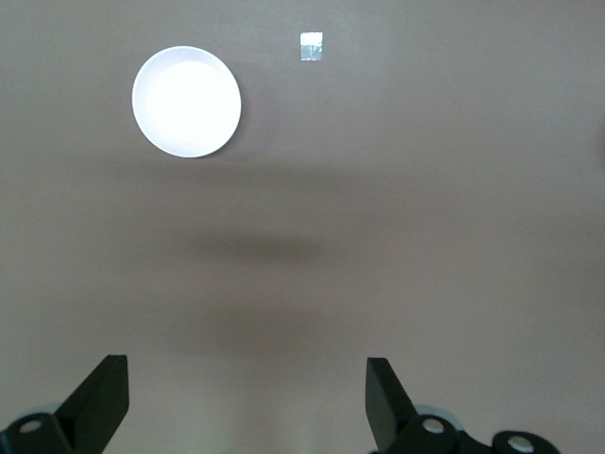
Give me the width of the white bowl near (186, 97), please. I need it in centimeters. About 12.5 cm.
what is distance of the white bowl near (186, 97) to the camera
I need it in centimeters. About 48.6 cm.
